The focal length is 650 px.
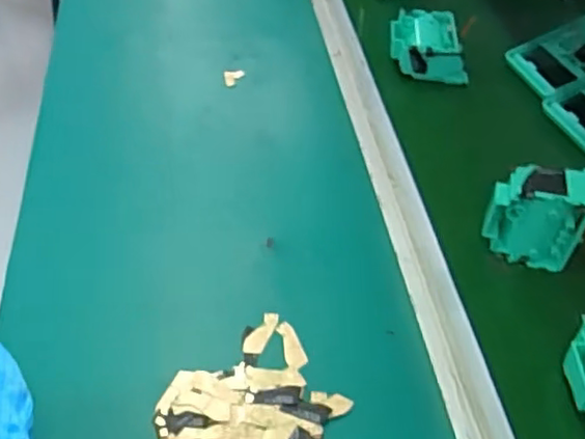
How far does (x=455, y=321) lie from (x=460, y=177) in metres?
0.25

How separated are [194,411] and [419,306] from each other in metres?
0.18

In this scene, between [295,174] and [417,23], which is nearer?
[295,174]

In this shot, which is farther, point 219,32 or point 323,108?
point 219,32

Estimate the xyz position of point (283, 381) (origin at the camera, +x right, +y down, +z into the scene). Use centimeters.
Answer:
(-0.6, 10.7, 43.5)

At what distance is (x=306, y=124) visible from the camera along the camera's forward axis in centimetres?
63.2

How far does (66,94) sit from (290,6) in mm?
293

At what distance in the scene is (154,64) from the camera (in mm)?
681

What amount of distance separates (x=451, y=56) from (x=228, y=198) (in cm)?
27.2

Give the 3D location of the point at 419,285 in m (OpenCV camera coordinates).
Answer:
(0.094, 0.049, 0.498)

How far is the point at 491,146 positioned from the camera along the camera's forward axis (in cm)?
69.2

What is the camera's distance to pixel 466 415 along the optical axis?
0.43m

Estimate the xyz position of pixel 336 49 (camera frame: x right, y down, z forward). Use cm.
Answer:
(4.7, -18.4, 71.3)

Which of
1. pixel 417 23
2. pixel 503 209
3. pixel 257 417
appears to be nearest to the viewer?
pixel 257 417

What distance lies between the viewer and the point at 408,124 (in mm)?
723

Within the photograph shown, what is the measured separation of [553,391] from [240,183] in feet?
0.99

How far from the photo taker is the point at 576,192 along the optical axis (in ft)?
1.54

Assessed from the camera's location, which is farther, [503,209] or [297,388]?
[503,209]

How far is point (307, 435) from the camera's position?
411 mm

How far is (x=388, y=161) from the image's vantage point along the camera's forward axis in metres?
0.59

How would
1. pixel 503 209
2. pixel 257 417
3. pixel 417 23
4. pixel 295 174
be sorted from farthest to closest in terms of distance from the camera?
1. pixel 417 23
2. pixel 295 174
3. pixel 503 209
4. pixel 257 417

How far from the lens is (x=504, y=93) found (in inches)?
27.82

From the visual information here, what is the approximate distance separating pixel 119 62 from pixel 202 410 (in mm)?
411
